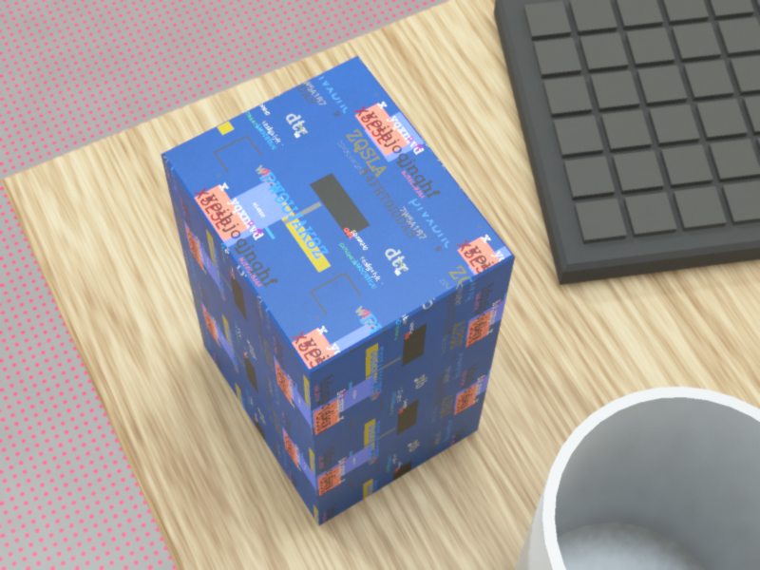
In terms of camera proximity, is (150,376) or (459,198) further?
(150,376)

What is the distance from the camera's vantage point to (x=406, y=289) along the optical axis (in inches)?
14.30

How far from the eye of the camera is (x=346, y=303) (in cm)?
36.1

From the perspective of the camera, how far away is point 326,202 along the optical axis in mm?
376

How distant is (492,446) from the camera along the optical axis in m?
0.478

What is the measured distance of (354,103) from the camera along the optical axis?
0.392 metres

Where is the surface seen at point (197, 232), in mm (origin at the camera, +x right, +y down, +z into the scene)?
(-53, -15, 393)

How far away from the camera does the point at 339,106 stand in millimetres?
391

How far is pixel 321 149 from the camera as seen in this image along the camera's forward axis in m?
0.384

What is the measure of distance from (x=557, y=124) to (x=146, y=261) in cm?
16.5

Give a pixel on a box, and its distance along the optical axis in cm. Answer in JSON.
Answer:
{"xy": [339, 283], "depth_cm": 36.4}

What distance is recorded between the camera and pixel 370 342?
359 mm

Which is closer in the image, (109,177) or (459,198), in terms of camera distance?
(459,198)

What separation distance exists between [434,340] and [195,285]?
0.318 feet

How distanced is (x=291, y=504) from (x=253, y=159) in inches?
5.51

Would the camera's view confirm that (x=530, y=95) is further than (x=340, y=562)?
Yes

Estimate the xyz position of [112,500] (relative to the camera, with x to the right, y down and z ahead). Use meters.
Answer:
(-0.249, 0.201, 1.266)

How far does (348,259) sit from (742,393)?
19.1 cm
